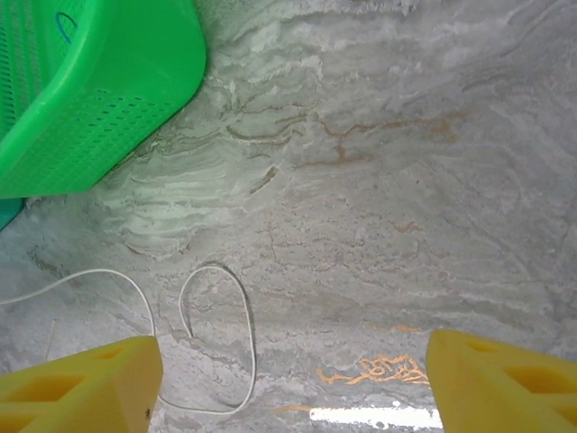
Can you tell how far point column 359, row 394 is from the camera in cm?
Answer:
Around 17 cm
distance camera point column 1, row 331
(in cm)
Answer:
Around 41 cm
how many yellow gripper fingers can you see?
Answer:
two of them
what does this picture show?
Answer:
a gripper's view of a grey marbled surface with a green plastic basket and a loose white cord on it.
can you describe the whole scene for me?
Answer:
a grey, marbled surface with brownish streaks fills most of the view, with a bright green perforated basket in the top left corner. a thin white cord curls across the lower left, and there's a shiny reflection along the bottom. two yellow gripper fingers poke in from the lower corners.
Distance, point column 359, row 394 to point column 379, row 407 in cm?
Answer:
Around 1 cm
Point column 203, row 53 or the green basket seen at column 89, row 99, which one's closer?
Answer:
The green basket seen at column 89, row 99
